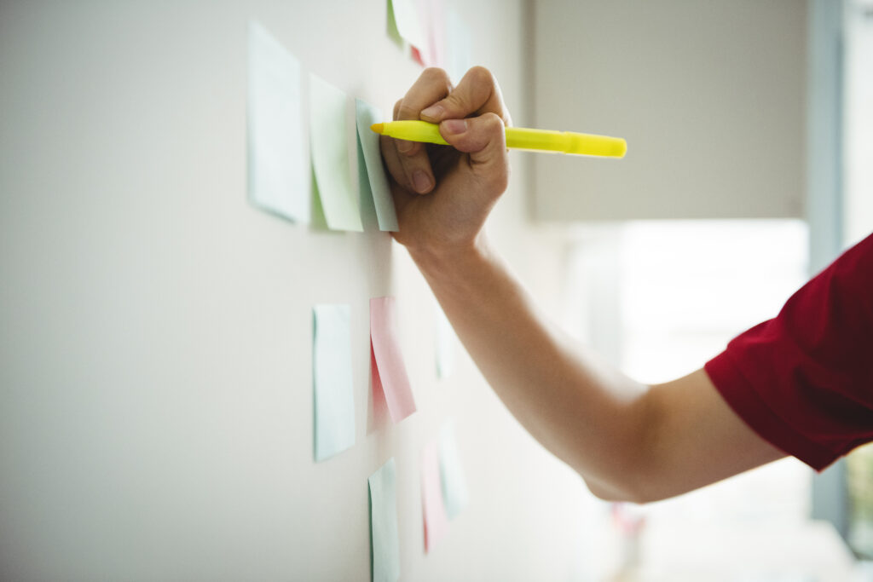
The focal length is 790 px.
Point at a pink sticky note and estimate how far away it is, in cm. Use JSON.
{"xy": [390, 360], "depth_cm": 43.8}
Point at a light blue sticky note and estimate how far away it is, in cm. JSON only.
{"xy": [275, 129], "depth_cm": 33.0}
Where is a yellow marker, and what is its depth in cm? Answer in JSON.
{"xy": [515, 138], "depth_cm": 41.4}
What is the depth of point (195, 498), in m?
0.289
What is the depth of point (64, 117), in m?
0.246
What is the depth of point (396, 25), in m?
0.446
